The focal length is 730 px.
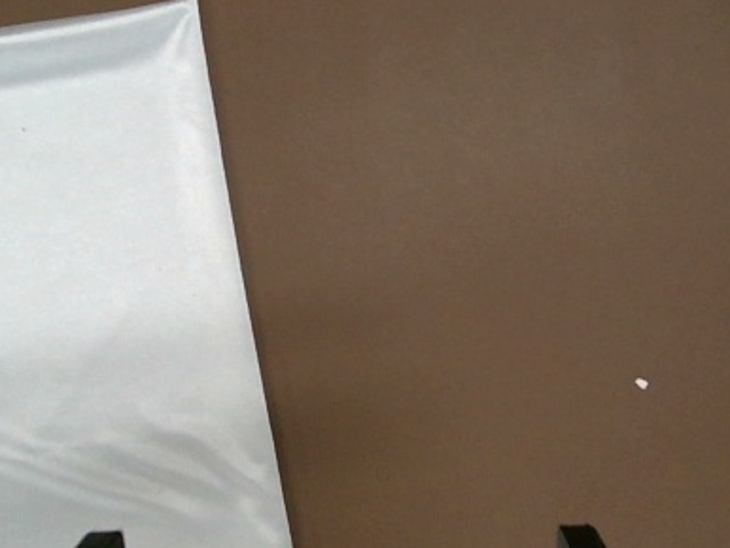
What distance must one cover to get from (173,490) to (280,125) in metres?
0.302

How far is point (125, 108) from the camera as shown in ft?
1.866

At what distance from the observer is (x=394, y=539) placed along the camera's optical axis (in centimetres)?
59.4

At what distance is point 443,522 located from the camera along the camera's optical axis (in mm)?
593

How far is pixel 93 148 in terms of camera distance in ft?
1.875

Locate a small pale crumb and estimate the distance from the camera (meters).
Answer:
[642, 384], 0.585 meters

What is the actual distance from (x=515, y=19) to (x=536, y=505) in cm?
39.0

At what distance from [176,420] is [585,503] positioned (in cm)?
33.7

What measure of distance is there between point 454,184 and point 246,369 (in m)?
0.220

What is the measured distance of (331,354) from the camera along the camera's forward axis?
584 millimetres

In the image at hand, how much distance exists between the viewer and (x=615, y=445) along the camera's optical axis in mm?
588

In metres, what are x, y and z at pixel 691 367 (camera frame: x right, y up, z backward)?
(0.265, -0.076, -0.584)

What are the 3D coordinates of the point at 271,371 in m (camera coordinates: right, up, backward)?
(-0.074, -0.077, -0.585)

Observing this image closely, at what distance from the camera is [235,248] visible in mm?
576

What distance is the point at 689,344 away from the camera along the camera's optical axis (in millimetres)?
582
